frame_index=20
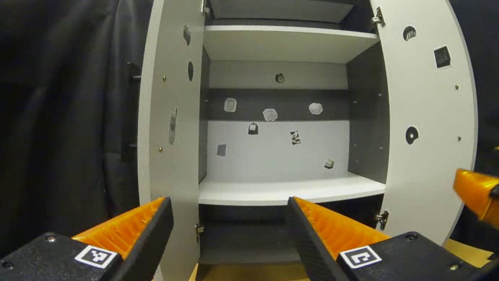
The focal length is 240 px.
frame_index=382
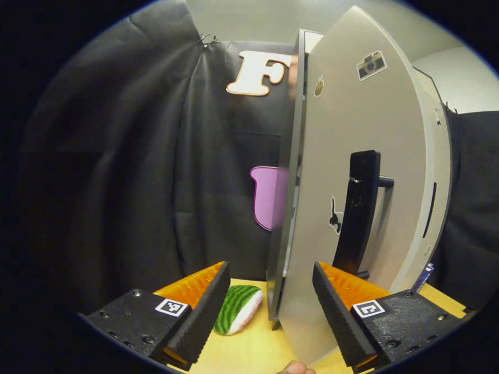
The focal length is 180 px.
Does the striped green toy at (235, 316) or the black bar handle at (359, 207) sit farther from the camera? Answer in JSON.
{"result": "striped green toy"}

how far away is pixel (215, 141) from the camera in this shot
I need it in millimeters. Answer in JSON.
{"result_mm": 678}

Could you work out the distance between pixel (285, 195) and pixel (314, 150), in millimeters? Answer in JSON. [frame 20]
{"result_mm": 300}

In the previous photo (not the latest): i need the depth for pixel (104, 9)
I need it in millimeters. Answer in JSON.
{"result_mm": 657}

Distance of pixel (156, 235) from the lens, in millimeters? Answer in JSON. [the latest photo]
{"result_mm": 524}

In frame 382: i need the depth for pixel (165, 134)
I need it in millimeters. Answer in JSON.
{"result_mm": 550}

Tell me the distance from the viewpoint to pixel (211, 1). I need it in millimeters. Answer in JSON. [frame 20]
{"result_mm": 590}

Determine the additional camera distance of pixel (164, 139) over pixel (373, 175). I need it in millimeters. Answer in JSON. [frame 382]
{"result_mm": 464}

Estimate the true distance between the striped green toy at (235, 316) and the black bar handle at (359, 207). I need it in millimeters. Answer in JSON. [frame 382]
{"result_mm": 495}

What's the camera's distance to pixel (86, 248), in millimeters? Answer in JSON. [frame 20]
{"result_mm": 71}

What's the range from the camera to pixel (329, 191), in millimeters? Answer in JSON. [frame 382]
{"result_mm": 203}

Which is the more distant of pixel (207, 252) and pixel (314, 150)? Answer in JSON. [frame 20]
{"result": "pixel (314, 150)"}

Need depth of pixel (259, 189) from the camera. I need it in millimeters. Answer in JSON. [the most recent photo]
{"result_mm": 685}

